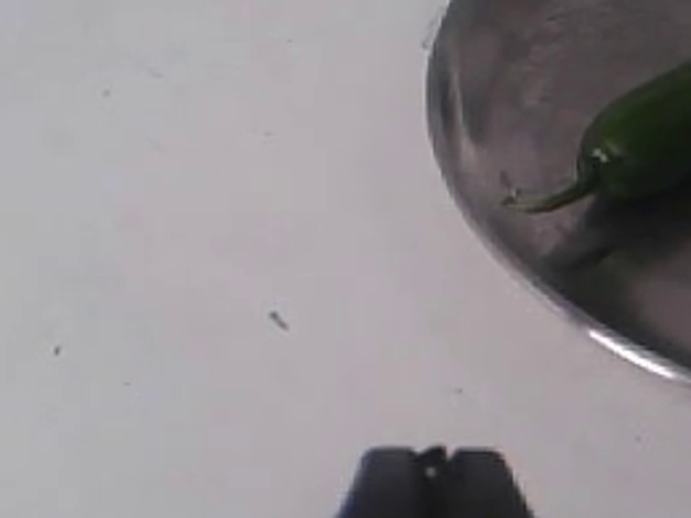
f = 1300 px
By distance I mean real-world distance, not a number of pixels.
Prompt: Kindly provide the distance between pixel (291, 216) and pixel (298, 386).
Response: 61 millimetres

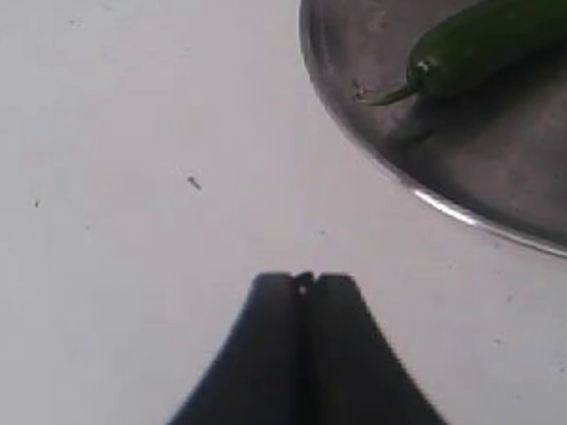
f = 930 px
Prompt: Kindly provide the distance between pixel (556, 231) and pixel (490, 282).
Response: 27 millimetres

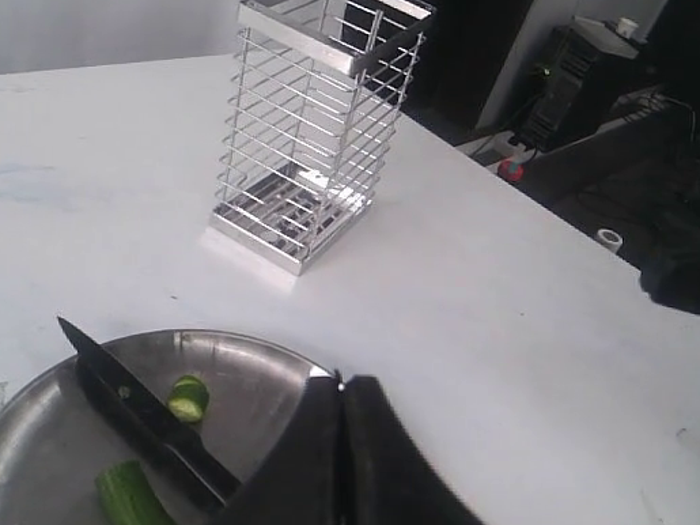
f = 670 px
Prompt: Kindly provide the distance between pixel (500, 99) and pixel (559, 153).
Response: 404 millimetres

